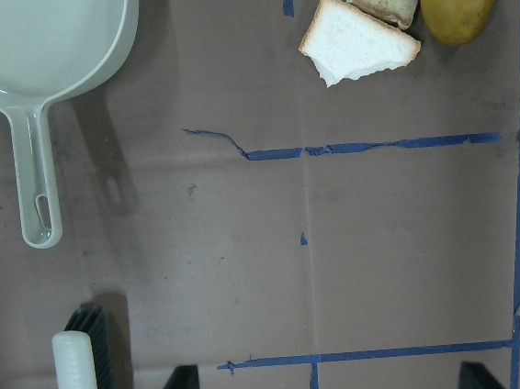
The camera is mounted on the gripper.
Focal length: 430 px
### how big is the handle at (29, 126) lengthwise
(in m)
0.130 metres

